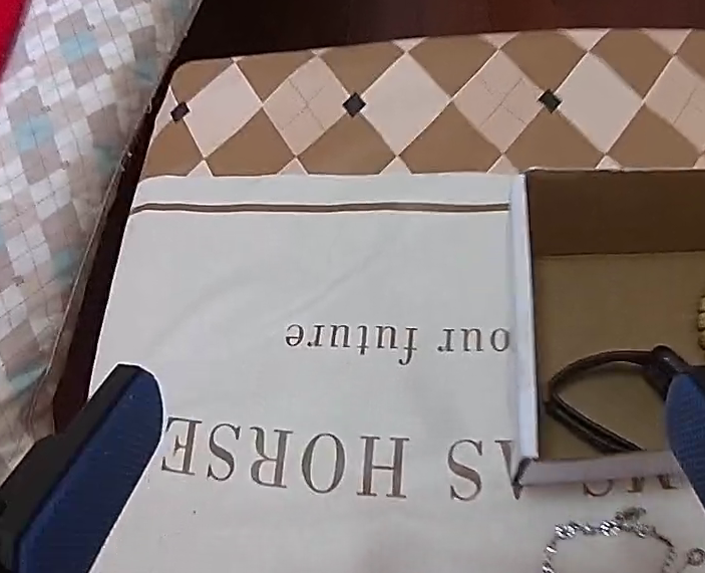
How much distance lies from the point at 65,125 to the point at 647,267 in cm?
39.8

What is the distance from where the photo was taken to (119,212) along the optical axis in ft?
1.56

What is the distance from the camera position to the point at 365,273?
32.0cm

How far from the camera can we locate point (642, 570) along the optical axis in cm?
23.3

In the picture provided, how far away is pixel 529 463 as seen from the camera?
20.7cm

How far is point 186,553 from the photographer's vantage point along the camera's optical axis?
272 mm

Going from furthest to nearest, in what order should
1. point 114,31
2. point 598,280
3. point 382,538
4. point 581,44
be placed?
point 114,31 > point 581,44 > point 598,280 > point 382,538

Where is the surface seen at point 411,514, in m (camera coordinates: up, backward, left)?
(-0.104, -0.266, -0.025)

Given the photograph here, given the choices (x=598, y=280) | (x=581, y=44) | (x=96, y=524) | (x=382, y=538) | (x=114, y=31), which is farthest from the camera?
(x=114, y=31)

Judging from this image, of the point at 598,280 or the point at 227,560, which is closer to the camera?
the point at 227,560

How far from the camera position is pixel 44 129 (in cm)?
40.3

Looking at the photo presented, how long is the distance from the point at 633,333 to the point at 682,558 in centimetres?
11.4

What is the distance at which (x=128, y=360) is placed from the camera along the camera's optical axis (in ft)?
1.06

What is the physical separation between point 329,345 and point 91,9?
14.44 inches

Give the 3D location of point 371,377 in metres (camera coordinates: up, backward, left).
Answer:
(-0.044, -0.297, -0.009)

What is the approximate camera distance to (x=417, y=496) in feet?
0.88

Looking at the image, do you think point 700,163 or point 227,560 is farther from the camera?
point 700,163

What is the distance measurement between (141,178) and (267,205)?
3.72 inches

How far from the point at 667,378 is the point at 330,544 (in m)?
0.17

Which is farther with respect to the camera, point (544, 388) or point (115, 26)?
point (115, 26)

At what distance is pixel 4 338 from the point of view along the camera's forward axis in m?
0.35

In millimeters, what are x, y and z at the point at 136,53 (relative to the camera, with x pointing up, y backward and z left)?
(184, -459, 182)

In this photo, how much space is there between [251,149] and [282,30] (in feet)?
2.64
